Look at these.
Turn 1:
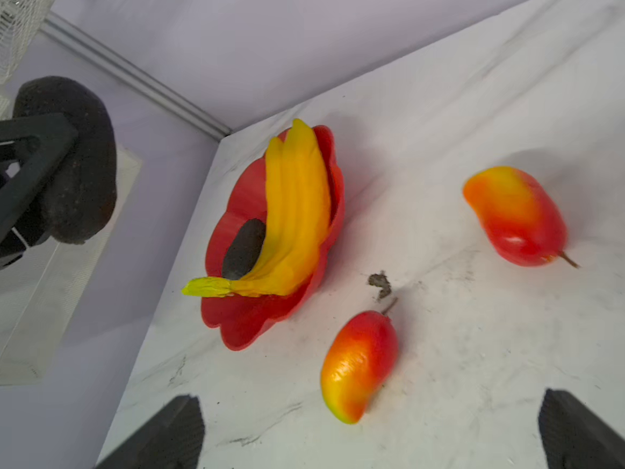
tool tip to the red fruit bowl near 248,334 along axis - 21.7 centimeters
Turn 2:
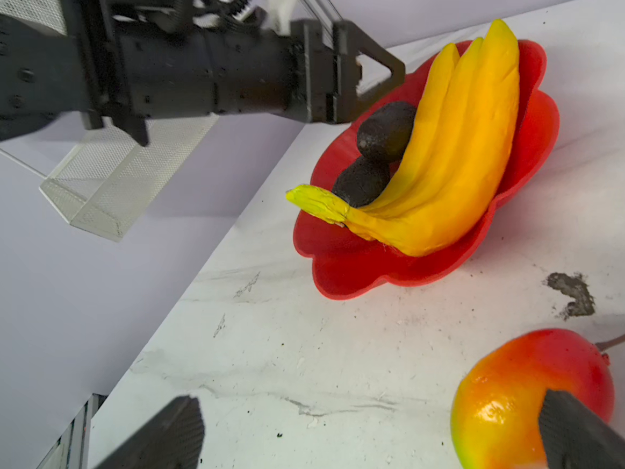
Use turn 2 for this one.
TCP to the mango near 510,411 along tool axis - 4.2 centimeters
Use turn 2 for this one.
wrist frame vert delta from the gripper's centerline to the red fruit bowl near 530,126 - up 1.8 centimeters
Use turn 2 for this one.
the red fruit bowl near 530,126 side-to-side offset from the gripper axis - right 12.1 centimeters
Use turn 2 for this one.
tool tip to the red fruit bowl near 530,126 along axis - 19.3 centimeters
